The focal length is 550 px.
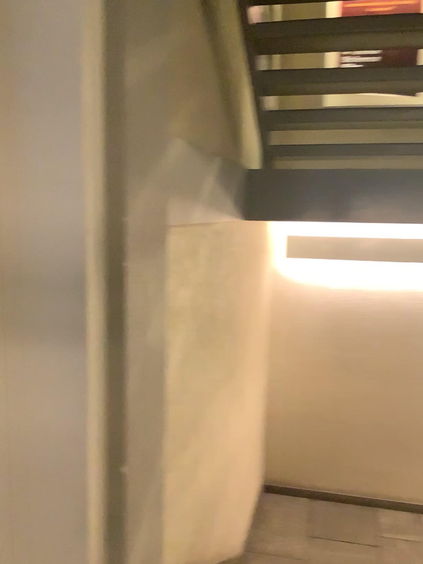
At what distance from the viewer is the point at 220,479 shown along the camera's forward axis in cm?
324

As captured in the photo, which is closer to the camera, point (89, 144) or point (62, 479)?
point (89, 144)

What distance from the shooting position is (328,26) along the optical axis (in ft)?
9.18

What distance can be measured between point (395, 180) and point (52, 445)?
2.81 meters

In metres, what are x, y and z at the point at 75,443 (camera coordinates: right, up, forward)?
(-0.44, -0.52, 1.77)

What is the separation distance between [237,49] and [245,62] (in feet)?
0.28

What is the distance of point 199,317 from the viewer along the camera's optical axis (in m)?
2.79

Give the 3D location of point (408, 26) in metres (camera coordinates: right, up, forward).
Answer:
(0.98, 1.27, 2.72)

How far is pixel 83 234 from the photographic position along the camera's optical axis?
1663 millimetres

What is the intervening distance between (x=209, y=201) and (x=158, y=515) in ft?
4.64

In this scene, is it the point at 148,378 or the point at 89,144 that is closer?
the point at 89,144

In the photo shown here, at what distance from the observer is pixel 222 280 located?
327 centimetres

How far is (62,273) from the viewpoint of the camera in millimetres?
1705

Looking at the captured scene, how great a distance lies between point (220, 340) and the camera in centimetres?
319

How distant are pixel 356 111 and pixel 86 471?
258 cm

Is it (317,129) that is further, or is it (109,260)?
(317,129)

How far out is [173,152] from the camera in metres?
2.10

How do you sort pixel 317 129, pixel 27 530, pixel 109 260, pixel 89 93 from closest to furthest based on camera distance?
pixel 89 93 < pixel 109 260 < pixel 27 530 < pixel 317 129

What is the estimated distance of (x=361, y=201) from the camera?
3706 mm

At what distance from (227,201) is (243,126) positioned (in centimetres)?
61

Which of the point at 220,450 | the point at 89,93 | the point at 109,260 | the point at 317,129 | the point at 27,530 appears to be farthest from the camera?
the point at 317,129

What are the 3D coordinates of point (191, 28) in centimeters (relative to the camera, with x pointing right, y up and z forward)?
(-9, 112, 245)

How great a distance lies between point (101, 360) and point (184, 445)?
39.2 inches
